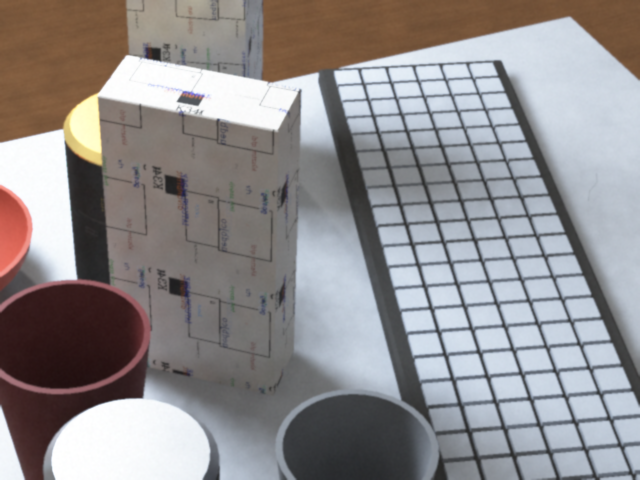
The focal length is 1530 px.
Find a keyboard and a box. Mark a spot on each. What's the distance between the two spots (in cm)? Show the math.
Keyboard: at (481, 276), depth ≈ 88.3 cm
Box: at (204, 216), depth ≈ 75.9 cm
Difference across the image ≈ 15.4 cm
Depth difference = 88.3 - 75.9 = 12.4 cm
Distance = √(difference across the image² + depth difference²) = √(15.4² + 12.4²) = 19.8 cm
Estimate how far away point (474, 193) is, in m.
0.943
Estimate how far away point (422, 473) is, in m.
0.677
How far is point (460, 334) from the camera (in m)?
0.844
